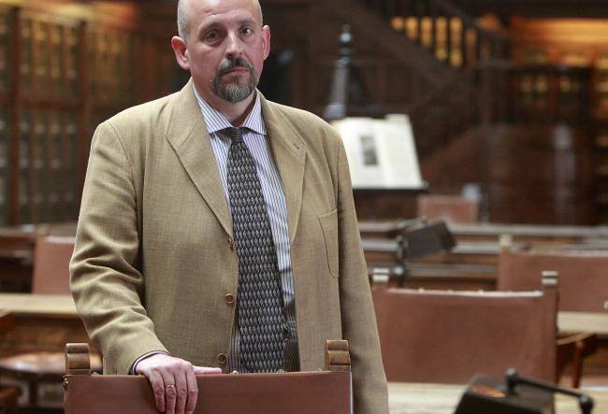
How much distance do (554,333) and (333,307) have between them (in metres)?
2.90

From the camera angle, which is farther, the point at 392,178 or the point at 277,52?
the point at 277,52

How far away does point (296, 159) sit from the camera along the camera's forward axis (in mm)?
5102

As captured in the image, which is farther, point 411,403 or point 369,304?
point 411,403

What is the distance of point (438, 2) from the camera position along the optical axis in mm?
30298

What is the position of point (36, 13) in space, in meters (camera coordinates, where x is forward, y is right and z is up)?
(24.31, -2.62, 1.90)

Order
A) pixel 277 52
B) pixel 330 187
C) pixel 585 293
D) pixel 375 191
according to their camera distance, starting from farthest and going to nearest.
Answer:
pixel 277 52
pixel 375 191
pixel 585 293
pixel 330 187

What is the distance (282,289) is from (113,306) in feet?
1.51

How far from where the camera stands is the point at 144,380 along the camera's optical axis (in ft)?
14.0

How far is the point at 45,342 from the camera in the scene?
1031cm

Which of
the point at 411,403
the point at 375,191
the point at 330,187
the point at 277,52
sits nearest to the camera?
the point at 330,187

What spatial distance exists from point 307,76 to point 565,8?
11.7 ft

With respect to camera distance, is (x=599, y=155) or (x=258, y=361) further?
(x=599, y=155)

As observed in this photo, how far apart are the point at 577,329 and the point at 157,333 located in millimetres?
4630

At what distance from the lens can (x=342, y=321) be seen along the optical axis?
5.21 meters

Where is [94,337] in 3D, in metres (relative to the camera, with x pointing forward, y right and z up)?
(4.55, -0.38, -0.24)

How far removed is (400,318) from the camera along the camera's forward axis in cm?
811

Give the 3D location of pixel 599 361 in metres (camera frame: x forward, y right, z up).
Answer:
(9.37, 1.12, -0.59)

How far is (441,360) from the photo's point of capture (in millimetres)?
8052

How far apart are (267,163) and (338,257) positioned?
0.84 ft

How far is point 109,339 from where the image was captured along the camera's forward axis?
4.48 meters

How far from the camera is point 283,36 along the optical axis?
31.3 m

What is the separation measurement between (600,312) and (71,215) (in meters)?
15.7
